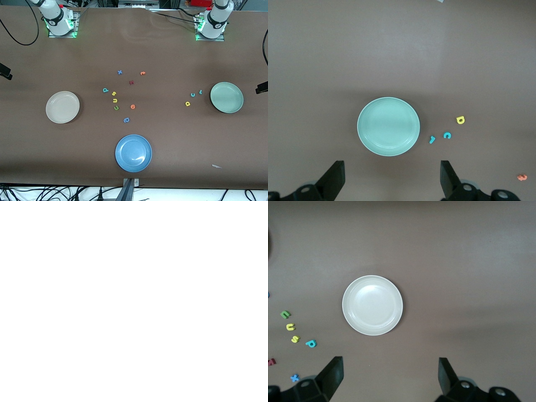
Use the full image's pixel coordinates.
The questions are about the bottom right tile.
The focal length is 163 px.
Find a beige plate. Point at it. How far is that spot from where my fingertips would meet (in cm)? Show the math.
Where the fingertips would meet: at (392, 361), depth ≈ 16.4 cm
Beige plate: at (372, 305), depth ≈ 54.6 cm
Forward = object depth - fingertip depth = 54.6 - 16.4 = 38.2 cm
Right of the fingertips ≈ -9.1 cm
Down from the fingertips ≈ -4.7 cm
Total distance = sqrt(forward^2 + right^2 + down^2) = sqrt(38.2^2 + (-9.1)^2 + (-4.7)^2) = 39.5 cm
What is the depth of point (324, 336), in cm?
57.1
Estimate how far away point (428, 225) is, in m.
0.514
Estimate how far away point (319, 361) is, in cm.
58.4
